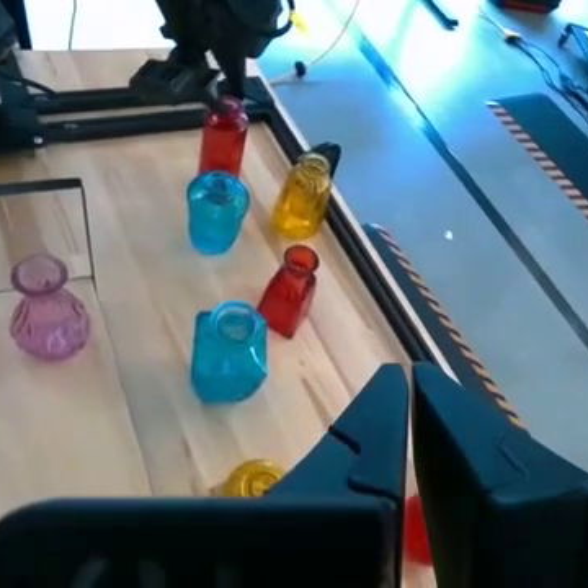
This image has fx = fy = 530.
Q: What's the grasp width for the red vase at [285, 304]? Report lengths in centimeters.
A: 4.8
Q: Could you tell me how far apart the yellow vase at [302, 203] and the pink vase at [48, 320] really are? Report lengths in centimeters.
A: 32.4
Q: Which one is more distant from the lens: the yellow vase at [302, 203] or the striped strip at [546, 162]?
A: striped strip
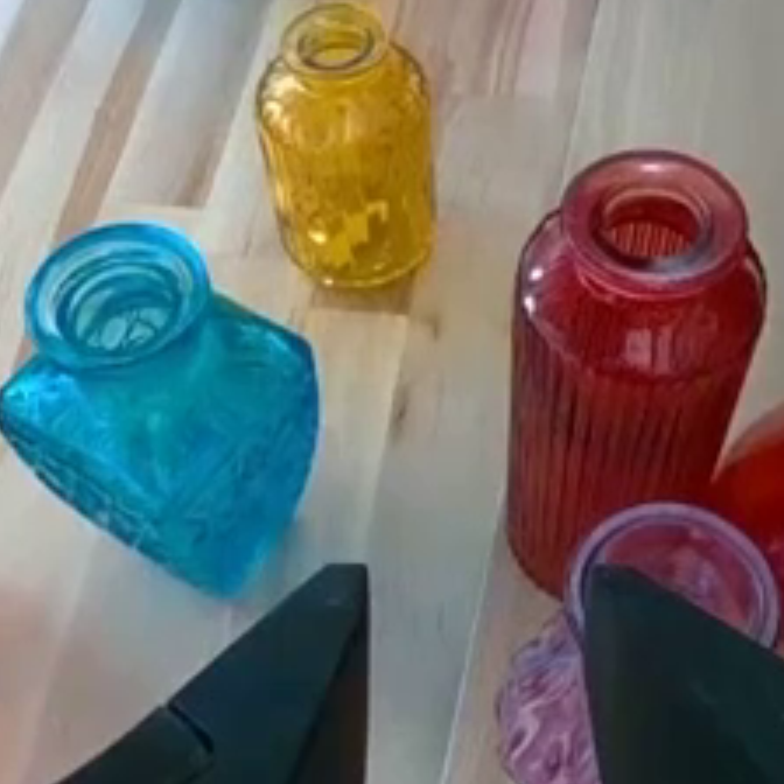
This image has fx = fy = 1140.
Q: What's the grasp width for the yellow vase at [348, 89]? Report lengths in centimeters.
A: 5.6
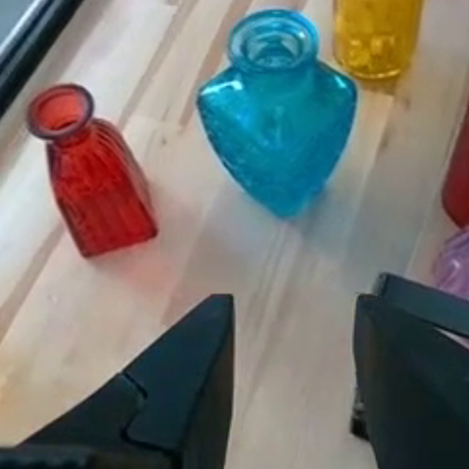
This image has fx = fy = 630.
Q: What's the grasp width for the slim red vase at [100, 187]? Report lengths in centimeters.
A: 4.7
